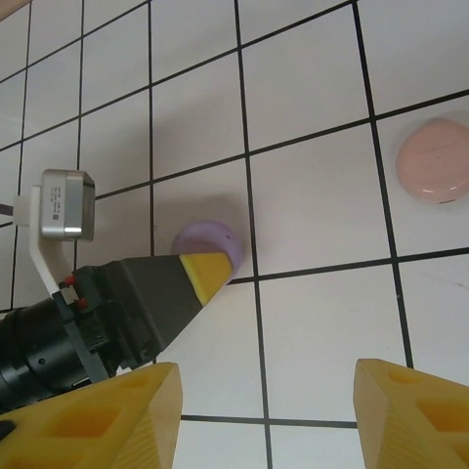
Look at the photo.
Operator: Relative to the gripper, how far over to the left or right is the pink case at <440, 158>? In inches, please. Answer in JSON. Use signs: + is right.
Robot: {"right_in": 4.1}
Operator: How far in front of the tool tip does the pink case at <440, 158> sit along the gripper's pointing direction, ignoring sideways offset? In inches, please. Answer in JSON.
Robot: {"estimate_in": 6.2}
